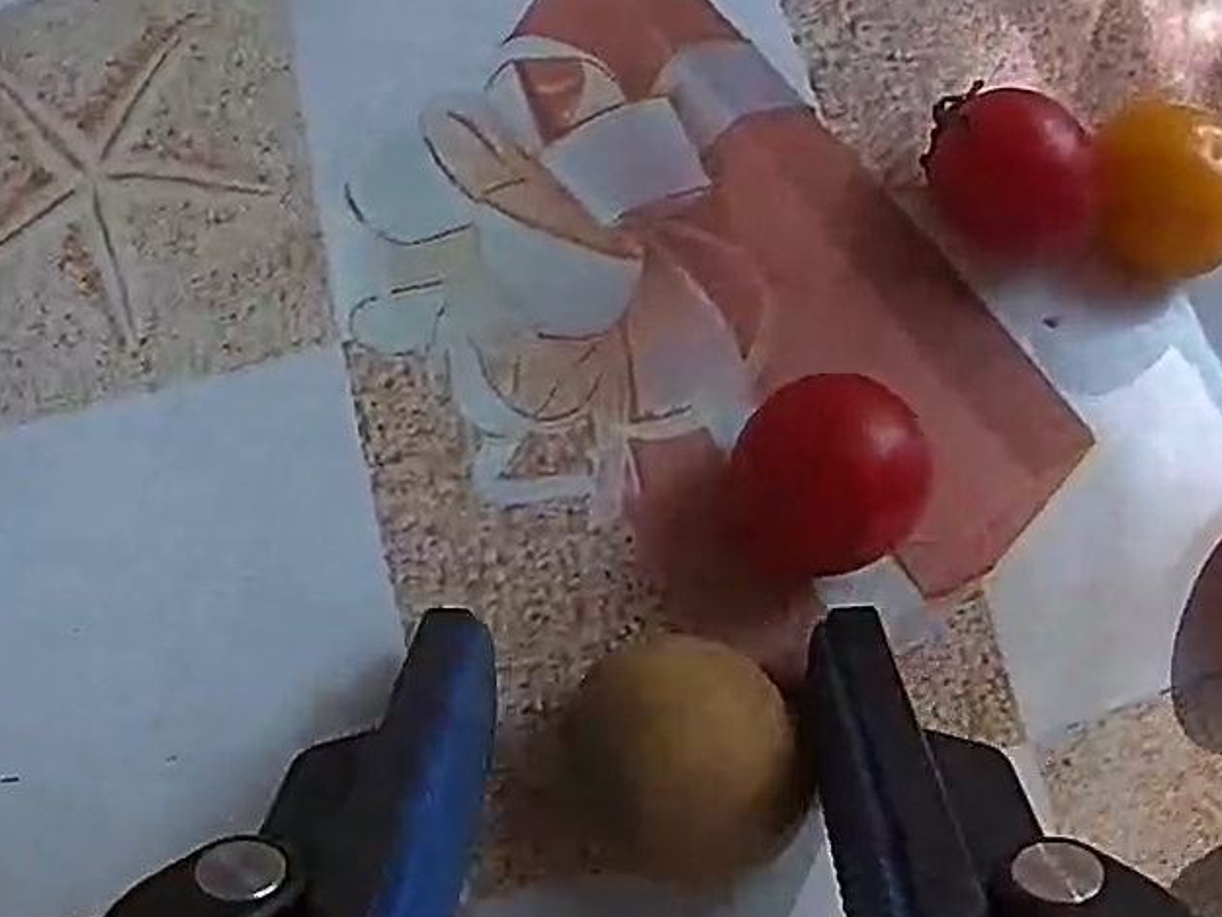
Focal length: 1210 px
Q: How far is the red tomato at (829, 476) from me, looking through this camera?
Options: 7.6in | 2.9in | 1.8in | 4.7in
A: 4.7in
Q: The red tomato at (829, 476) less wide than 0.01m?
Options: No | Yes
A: No
